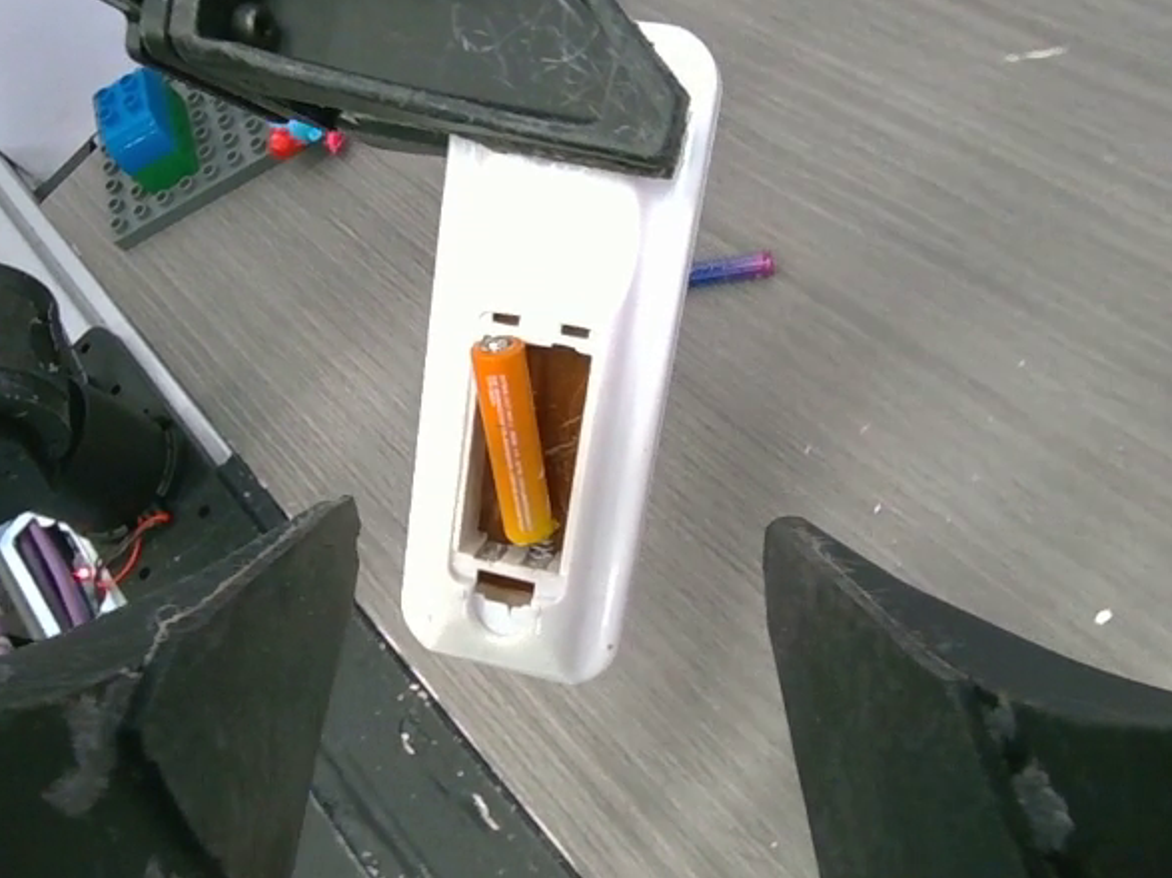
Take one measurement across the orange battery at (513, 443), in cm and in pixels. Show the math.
Real size ≈ 4.1 cm
Endpoints: (495, 338), (530, 542)
Size in the image = √((530 - 495)² + (542 - 338)²) = 207 px
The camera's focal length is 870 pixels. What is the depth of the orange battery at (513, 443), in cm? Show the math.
Depth = focal length · real size / size in the image = 870 · 4.1 / 207 = 17.2 cm
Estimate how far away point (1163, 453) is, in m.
0.300
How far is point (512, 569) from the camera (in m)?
0.175
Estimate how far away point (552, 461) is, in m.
0.172
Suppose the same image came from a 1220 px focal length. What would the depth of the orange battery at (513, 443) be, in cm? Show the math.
Depth = focal length · real size / size in the image = 1220 · 4.1 / 207 = 24.2 cm
